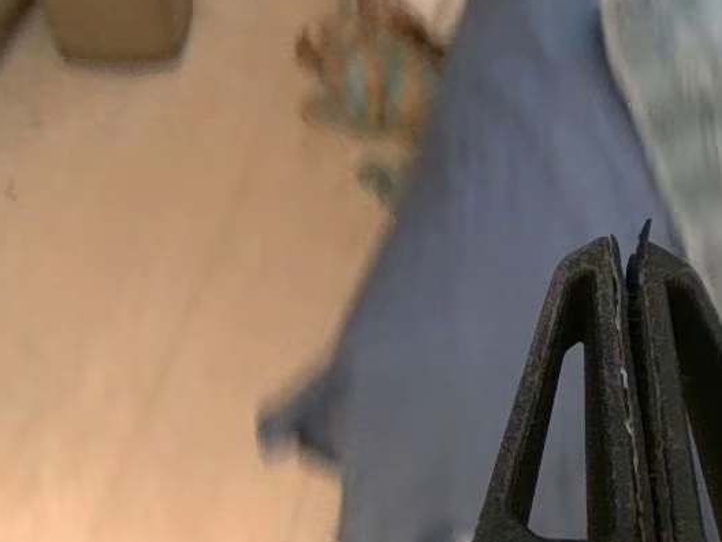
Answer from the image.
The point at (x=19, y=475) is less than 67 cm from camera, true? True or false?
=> False
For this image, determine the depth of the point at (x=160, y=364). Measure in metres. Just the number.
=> 1.176
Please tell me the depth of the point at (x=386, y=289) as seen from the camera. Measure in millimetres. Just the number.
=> 468
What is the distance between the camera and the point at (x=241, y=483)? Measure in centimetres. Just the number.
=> 110.3
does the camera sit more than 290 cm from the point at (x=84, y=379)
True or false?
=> False
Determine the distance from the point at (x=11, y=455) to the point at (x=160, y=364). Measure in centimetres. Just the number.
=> 19.0
